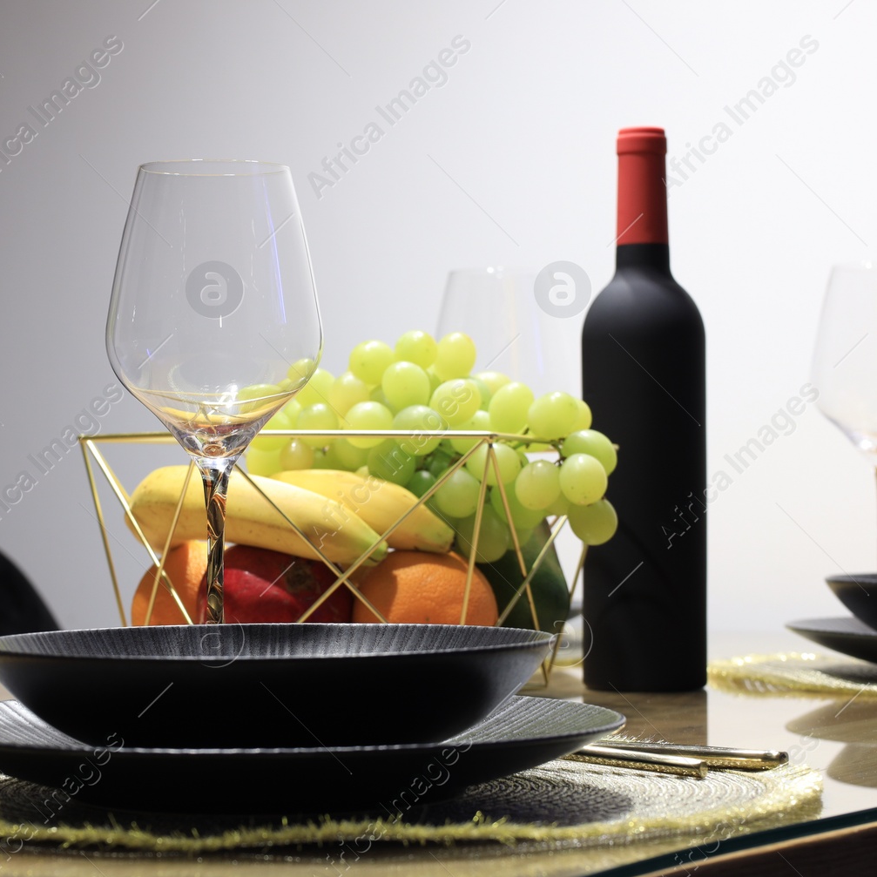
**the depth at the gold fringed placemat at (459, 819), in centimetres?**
73.1 cm.

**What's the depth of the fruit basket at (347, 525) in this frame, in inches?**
45.2 in.

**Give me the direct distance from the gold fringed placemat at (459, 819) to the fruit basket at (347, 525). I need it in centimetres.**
43.0 cm.

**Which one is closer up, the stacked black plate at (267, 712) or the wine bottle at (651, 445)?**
The stacked black plate.

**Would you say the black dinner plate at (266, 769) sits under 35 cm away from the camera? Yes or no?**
No.

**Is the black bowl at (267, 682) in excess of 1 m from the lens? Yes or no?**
No.

